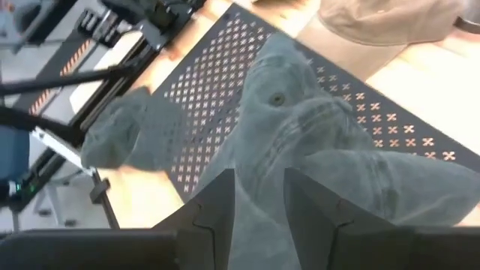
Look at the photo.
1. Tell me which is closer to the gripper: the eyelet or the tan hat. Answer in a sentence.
The eyelet is closer.
